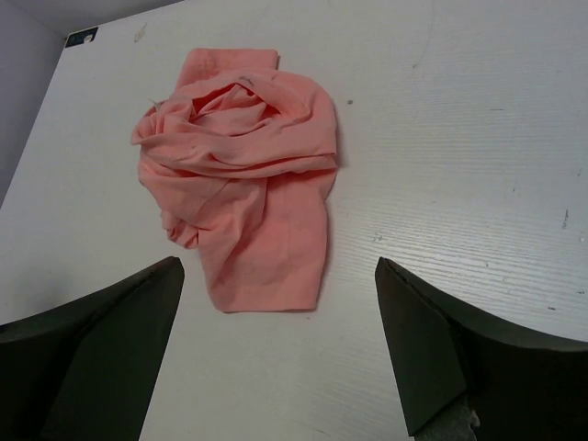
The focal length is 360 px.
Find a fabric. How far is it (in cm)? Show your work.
Position in the image: (237, 165)
Endpoints: (140, 180), (333, 180)
Apparent span = 333 - 140 = 193 px
Actual span: about 18.9 cm
Depth = focal length * actual span / apparent span = 360 * 18.9 / 193 = 35.3 cm
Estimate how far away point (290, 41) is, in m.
0.458
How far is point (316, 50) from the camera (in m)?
0.433
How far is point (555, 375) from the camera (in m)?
0.049
